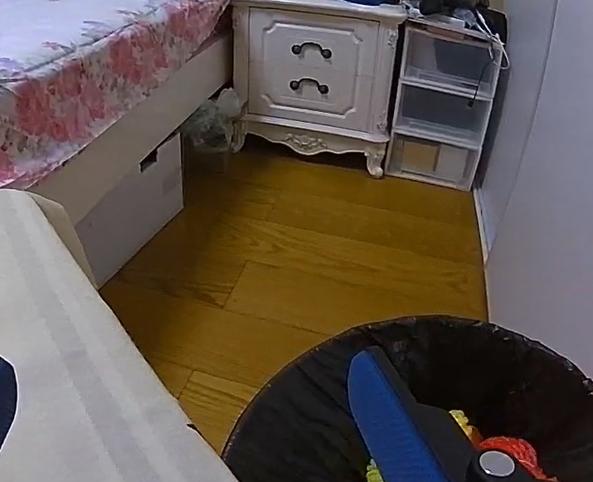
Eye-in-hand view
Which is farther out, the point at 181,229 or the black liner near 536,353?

The point at 181,229

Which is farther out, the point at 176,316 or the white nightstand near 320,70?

The white nightstand near 320,70

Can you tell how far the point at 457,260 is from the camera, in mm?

~1378 millimeters

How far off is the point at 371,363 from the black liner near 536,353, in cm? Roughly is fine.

~28 centimeters

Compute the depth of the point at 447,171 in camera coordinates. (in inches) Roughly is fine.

~66 inches

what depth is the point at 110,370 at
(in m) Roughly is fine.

~0.20 meters

